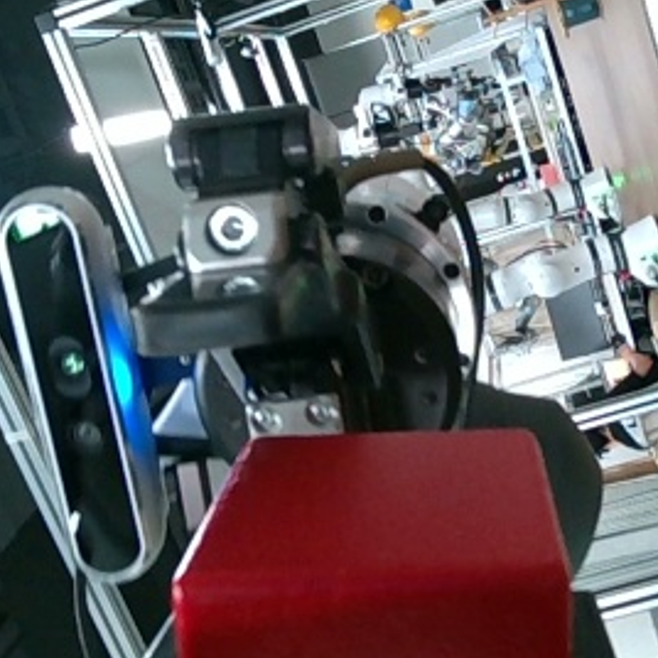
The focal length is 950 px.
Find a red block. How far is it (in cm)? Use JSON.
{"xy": [371, 590], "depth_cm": 12.0}
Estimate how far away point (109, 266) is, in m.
0.237
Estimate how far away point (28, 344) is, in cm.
23.3
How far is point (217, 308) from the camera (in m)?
0.218
